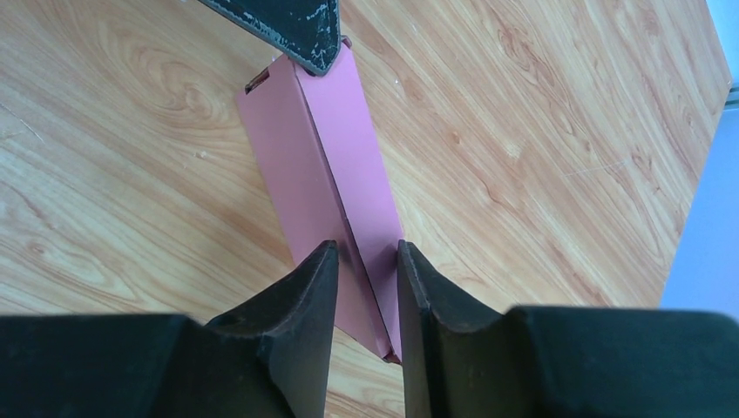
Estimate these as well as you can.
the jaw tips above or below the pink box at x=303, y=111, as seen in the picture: below
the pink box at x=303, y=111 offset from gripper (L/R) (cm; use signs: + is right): -1.6
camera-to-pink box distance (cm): 13.1
